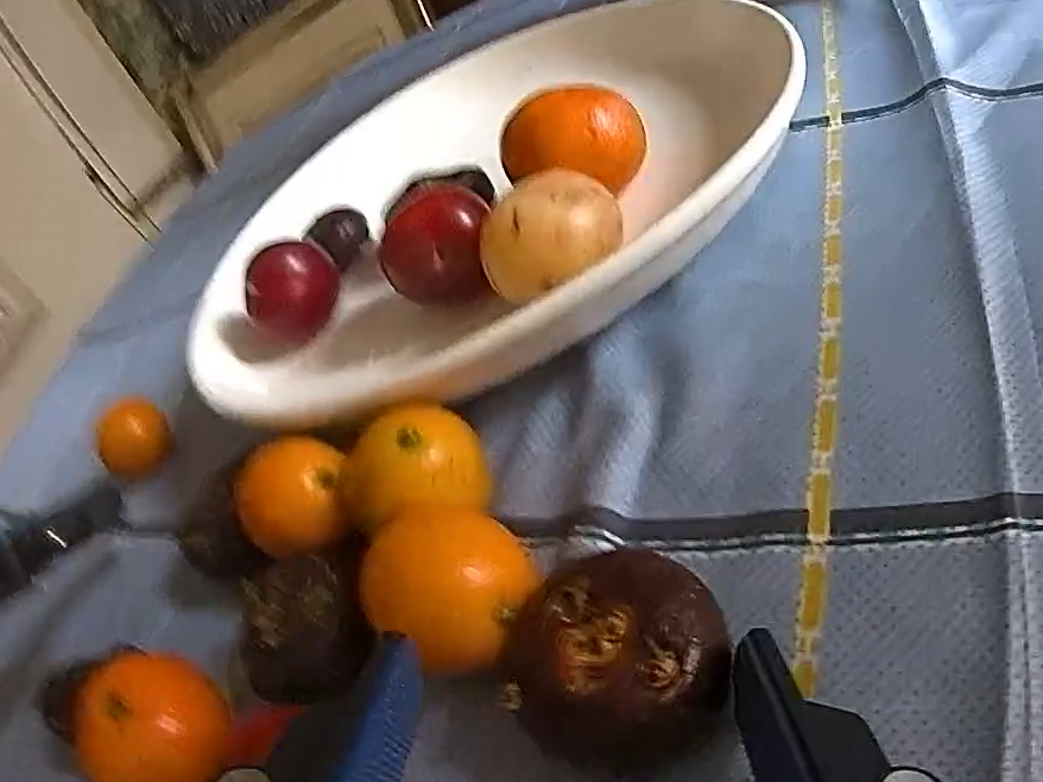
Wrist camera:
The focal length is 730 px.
Input: If this photo were rotated 180 degrees, which would then sit nearer the bottom edge, the dark fruit located at (x=294, y=276) or the wrinkled dark-brown round fruit located at (x=618, y=657)?
Output: The dark fruit
Input: Which of the wrinkled dark-brown round fruit located at (x=618, y=657) or the dark fruit located at (x=294, y=276) would a right-to-left scan of the image pass over second?
Output: The dark fruit
Input: If a ripple spread out evenly in all directions from the camera, which object would it pass second, the dark fruit located at (x=294, y=276) or the wrinkled dark-brown round fruit located at (x=618, y=657)?
Output: The dark fruit
Input: Dragging both straight at the camera, does the dark fruit located at (x=294, y=276) reach it after the wrinkled dark-brown round fruit located at (x=618, y=657)?
Output: Yes
Input: From the camera's view, does putting your hand on the left side of the dark fruit located at (x=294, y=276) and pushing move the dark fruit located at (x=294, y=276) toward the wrinkled dark-brown round fruit located at (x=618, y=657)?
Output: Yes
